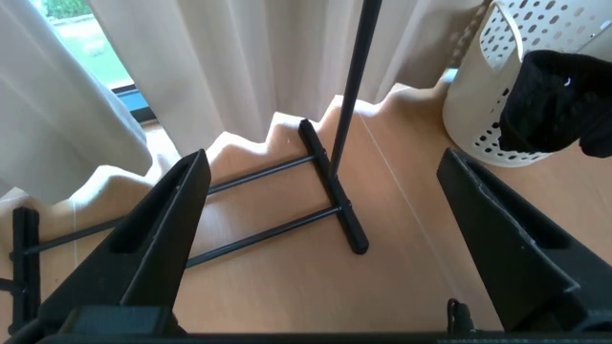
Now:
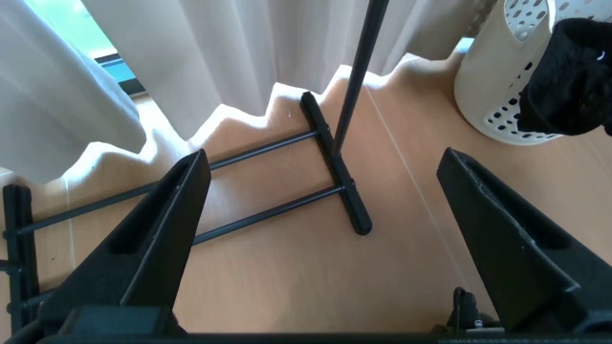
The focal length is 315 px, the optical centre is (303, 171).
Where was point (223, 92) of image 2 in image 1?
[226, 119]
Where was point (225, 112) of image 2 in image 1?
[227, 138]
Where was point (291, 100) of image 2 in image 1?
[289, 128]
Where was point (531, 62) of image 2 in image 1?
[507, 88]
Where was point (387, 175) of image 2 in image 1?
[382, 196]
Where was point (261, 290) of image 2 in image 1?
[260, 309]
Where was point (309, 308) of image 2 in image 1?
[308, 327]
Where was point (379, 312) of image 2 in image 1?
[377, 331]
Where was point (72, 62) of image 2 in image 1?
[91, 90]
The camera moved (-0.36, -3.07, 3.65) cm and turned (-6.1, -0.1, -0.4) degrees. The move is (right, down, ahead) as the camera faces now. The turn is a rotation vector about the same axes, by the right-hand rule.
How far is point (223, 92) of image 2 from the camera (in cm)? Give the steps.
In image 1: (226, 119)
Lens distortion: small
Without the rotation = (226, 119) rotated by (6.1, 0.1, 0.4) degrees = (225, 83)
Disparity in y = 83 - 92 = -9 px, too small to triangulate
Estimated depth: about 76.7 cm
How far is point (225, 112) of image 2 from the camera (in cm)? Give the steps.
In image 1: (227, 138)
Lens distortion: small
Without the rotation = (227, 138) rotated by (6.1, 0.1, 0.4) degrees = (227, 103)
Disparity in y = 103 - 112 = -9 px, too small to triangulate
Estimated depth: about 85.6 cm
